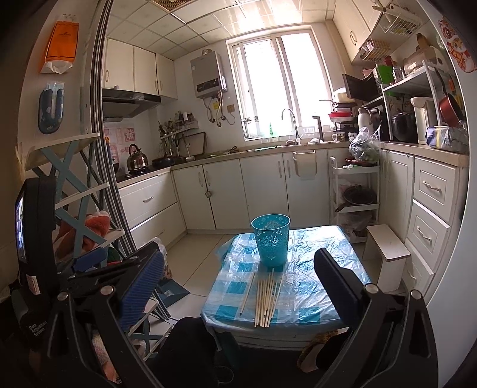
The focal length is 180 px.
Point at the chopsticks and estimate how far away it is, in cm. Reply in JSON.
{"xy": [266, 298], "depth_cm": 48.1}
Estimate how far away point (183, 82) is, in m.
2.028
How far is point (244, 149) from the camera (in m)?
2.096
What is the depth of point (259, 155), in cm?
153.8
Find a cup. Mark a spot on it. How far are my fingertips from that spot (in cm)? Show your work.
Where the fingertips would meet: pixel (240, 251), depth ≈ 12.9 cm
Cup: pixel (270, 239), depth ≈ 59.7 cm
Ahead = object depth − fingertip depth = 59.7 − 12.9 = 46.8 cm
Right of the fingertips ≈ 10.6 cm
Down from the fingertips ≈ 9.4 cm
Total distance = √(ahead² + right² + down²) = √(46.8² + 10.6² + 9.4²) = 48.9 cm
